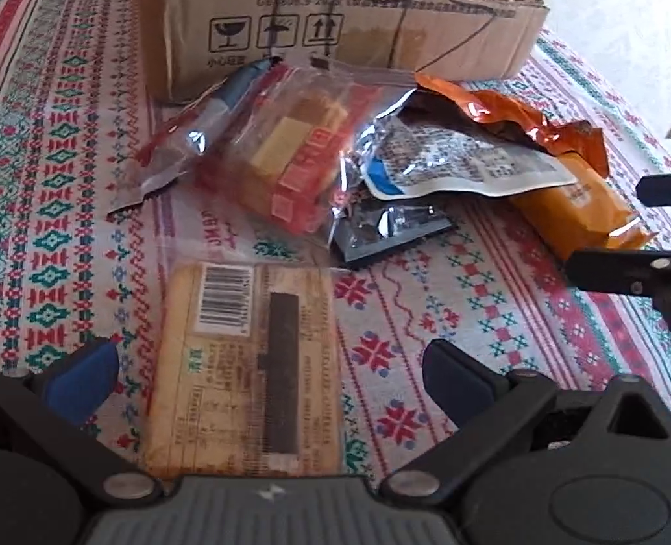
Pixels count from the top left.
Say which is nearer to the lens: the spot at x=500, y=268 or the spot at x=450, y=76. The spot at x=500, y=268.
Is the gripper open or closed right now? The gripper is open, with a wide gap between its fingers.
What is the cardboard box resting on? A patterned tablecloth
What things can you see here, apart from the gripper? Packaged food, a cardboard box and a patterned tablecloth
camera to the spot at x=568, y=71 distance pls
I need it in centimetres. Approx. 37.7 cm.
Which is closest to the camera between the spot at x=198, y=306 and the spot at x=224, y=422? The spot at x=224, y=422.
How far is the patterned tablecloth at x=17, y=157 from me, looking through this camera (centimetres)? Approx. 19.5 cm.
